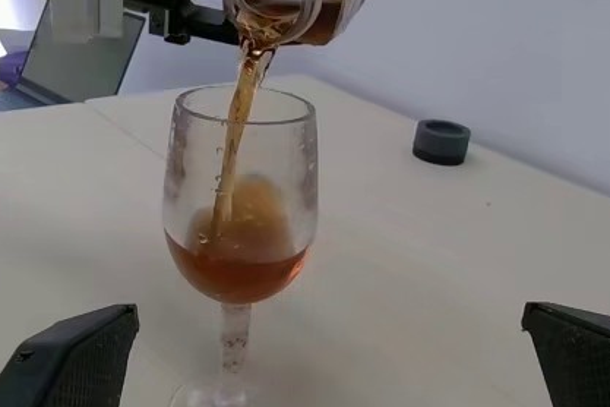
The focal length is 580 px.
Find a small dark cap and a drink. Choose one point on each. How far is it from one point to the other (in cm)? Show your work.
Small dark cap: pixel (441, 139), depth ≈ 65.8 cm
Drink: pixel (239, 267), depth ≈ 23.9 cm
Difference in the image plane ≈ 25.4 cm
Depth difference = 65.8 - 23.9 = 41.9 cm
Total distance = sqrt(difference in the image plane^2 + depth difference^2) = sqrt(25.4^2 + 41.9^2) = 49.0 cm
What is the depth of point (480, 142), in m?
0.736
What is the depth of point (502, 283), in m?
0.451
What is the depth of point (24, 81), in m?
1.144
